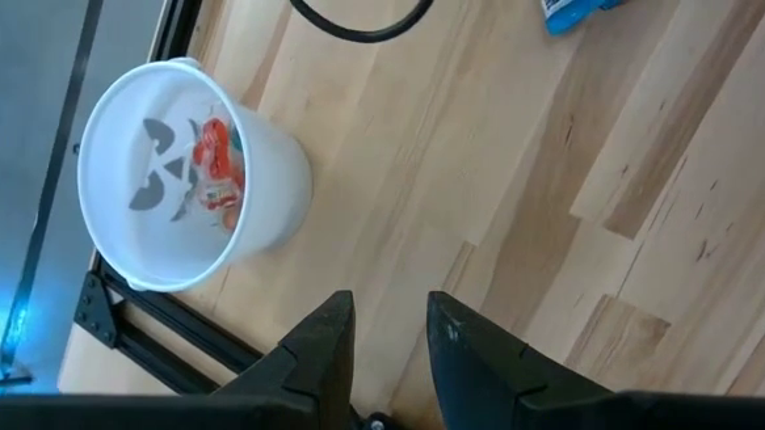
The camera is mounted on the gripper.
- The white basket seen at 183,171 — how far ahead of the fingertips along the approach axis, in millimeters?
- I'd say 270 mm.
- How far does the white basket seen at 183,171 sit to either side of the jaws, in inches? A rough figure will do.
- 6 in left to line up with the white basket seen at 183,171.
